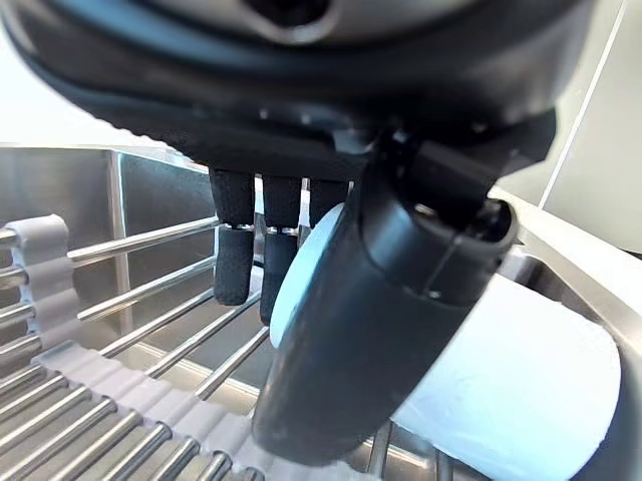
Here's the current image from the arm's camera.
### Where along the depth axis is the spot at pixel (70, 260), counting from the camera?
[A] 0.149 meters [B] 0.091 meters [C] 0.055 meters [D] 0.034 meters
A

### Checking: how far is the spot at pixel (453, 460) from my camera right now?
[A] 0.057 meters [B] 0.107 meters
B

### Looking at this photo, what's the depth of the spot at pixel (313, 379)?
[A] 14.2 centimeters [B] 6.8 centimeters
B

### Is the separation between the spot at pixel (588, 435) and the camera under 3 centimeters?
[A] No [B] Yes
A

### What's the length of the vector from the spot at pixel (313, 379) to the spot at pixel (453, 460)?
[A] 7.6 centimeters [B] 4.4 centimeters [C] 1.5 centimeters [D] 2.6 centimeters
A

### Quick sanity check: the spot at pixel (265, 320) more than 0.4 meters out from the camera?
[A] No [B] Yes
A

